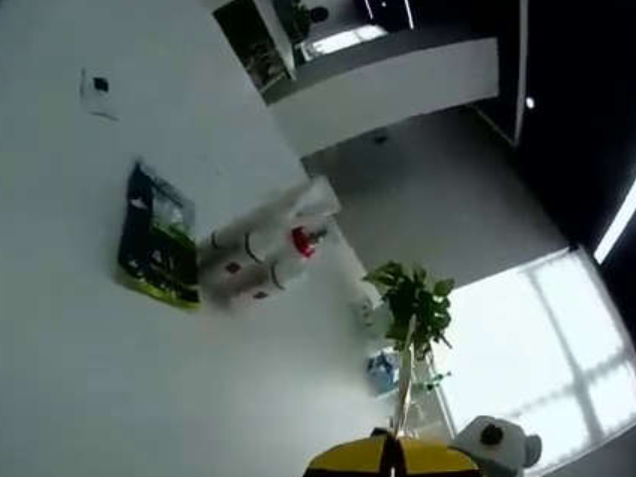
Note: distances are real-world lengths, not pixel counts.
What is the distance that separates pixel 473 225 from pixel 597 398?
1932 mm

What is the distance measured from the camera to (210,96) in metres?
0.653

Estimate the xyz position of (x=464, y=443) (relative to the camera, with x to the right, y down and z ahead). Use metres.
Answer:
(0.121, 0.177, 0.211)

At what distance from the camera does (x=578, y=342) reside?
71.65 inches

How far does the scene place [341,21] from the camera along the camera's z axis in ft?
16.000

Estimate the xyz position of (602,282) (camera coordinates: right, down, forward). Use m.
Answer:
(2.492, 0.292, 1.963)

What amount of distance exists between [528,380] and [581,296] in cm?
91.6

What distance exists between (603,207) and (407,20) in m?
3.702

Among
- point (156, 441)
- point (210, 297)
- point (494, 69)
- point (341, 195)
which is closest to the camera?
point (156, 441)

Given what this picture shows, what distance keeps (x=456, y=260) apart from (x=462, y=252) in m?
0.094

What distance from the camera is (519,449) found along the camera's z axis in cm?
18.8

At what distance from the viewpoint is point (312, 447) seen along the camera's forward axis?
0.445 meters

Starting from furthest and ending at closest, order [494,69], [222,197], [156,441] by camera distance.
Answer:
[494,69] > [222,197] > [156,441]

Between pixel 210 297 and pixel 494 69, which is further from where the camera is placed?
pixel 494 69

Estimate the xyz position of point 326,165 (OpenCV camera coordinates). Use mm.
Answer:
(72, -838, 3610)

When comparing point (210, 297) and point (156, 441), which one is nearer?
point (156, 441)

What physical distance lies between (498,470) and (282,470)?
0.281m

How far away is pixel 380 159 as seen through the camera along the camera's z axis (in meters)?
3.409

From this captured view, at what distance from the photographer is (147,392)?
22.9 centimetres

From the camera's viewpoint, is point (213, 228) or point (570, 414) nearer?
point (213, 228)

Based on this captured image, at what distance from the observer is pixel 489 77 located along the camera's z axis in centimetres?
242.9

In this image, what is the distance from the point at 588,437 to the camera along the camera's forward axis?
4.589 feet

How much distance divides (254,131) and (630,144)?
95.12 inches
